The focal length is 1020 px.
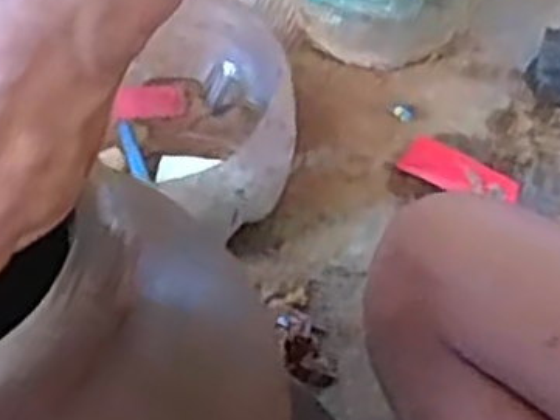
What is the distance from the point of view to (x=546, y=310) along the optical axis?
0.613m

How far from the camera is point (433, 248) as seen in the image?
0.628 metres

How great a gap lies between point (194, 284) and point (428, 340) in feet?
0.732

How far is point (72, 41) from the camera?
0.921 ft

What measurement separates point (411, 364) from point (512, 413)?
67mm

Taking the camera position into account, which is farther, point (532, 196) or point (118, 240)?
point (532, 196)

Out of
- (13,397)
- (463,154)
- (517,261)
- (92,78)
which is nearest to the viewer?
(92,78)

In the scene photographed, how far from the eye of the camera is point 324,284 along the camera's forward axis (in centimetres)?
82.6

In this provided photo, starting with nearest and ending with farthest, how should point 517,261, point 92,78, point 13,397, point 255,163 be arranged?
point 92,78 → point 13,397 → point 517,261 → point 255,163

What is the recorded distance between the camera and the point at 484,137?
0.907m

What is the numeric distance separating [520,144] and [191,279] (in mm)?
532

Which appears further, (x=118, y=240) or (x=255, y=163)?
(x=255, y=163)

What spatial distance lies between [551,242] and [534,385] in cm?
9.0

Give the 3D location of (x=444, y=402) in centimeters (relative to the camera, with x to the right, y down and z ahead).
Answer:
(9.8, 11.5, 60.2)

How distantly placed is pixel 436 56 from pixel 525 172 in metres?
0.163

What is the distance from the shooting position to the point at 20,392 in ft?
1.092

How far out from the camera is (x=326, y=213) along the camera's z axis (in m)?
0.873

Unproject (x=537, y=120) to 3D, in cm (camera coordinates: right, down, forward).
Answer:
(23.6, -8.2, 91.7)

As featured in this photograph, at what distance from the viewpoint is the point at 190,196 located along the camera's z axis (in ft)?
2.458

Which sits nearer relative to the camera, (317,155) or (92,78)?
(92,78)

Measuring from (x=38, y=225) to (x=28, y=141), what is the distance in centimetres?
3.1

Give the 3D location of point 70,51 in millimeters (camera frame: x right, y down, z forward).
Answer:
(-57, -43, 282)

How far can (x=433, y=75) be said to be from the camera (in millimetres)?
952
